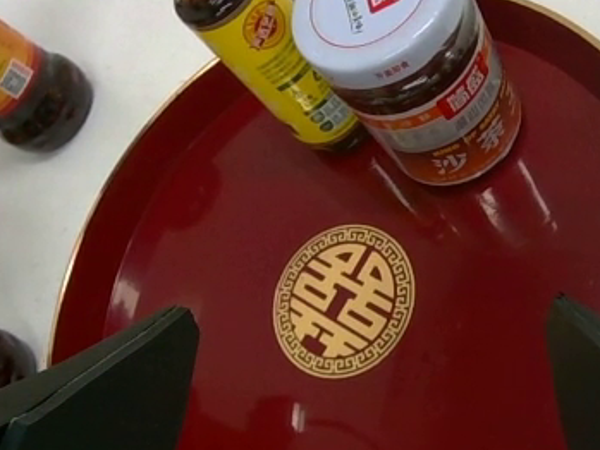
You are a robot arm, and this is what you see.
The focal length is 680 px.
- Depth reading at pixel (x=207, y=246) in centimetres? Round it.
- 36 cm
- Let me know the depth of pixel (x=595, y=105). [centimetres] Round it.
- 27 cm
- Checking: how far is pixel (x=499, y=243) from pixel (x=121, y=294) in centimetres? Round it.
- 20 cm
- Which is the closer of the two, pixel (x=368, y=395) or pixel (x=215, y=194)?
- pixel (x=368, y=395)
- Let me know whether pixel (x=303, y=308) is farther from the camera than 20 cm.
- yep
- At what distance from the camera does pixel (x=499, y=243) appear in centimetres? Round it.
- 27 cm
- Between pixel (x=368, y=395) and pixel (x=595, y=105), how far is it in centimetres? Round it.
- 15 cm
